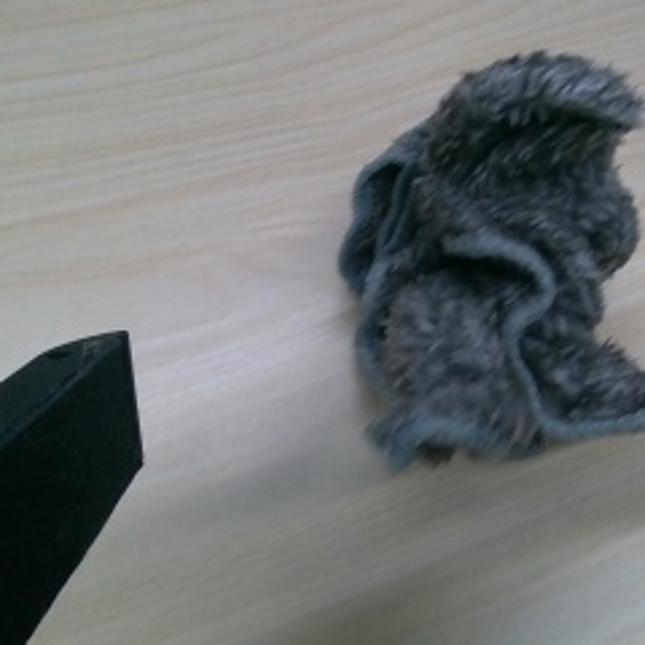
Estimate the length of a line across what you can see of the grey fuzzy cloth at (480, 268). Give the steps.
Actual span ≈ 7.7 cm
Edge pixels: (360, 299), (639, 228)
Span in the image = √((639 − 360)² + (299 − 228)²) = 288 px
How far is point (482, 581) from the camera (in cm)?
15.0
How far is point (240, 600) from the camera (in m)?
0.14
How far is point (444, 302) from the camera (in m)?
0.14
